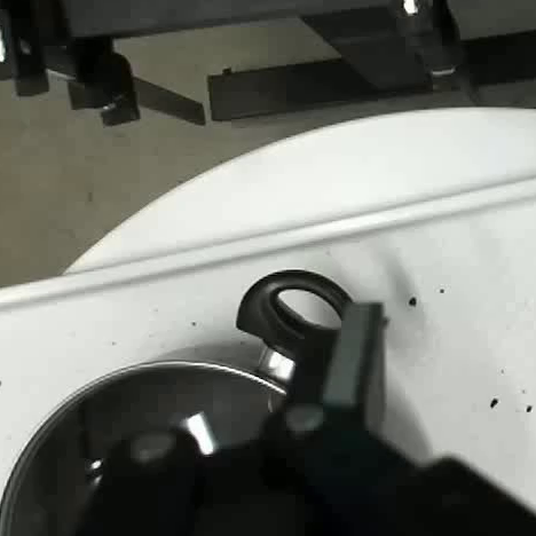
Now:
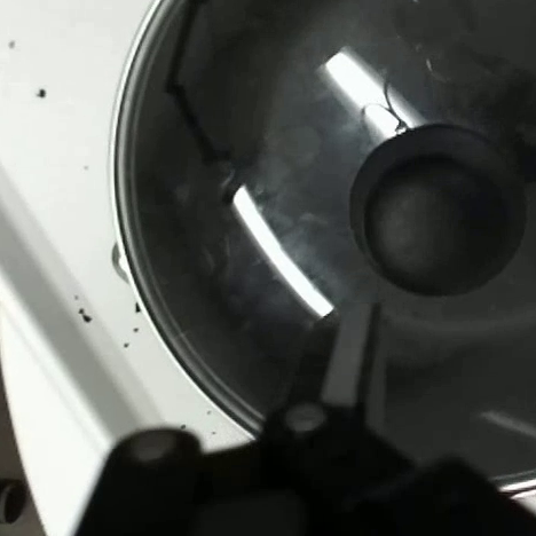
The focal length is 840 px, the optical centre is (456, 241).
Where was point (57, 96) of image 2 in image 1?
[8, 388]
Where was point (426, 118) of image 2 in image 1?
hidden
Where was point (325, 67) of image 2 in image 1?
[180, 420]
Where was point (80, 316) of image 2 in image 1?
out of view
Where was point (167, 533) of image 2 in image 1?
on the gripper
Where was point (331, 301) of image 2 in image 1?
out of view
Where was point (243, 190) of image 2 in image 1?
hidden
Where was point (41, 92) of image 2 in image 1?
out of view
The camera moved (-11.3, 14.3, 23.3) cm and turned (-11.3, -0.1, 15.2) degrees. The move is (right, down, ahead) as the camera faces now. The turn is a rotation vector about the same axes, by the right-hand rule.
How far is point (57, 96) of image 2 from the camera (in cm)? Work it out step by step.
Match in image 1: (8, 388)
Lens distortion: small
With the camera's turn undone = (8, 388) rotated by (11.3, 0.1, -15.2) degrees = (53, 331)
Shift in y = 331 - 96 = 235 px
Pixels from centre = 331 - 241 = 90 px
Depth = (focal length * move down - pixels from centre * move ahead) / shift = (840 * 14.3 - 90 * 23.3) / 235 = (12012 - 2097) / 235 = 9915 / 235 = 42.2 cm
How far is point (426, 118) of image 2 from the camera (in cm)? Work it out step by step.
Match in image 1: hidden, so can't triangulate
Depth by eye: about 41.6 cm
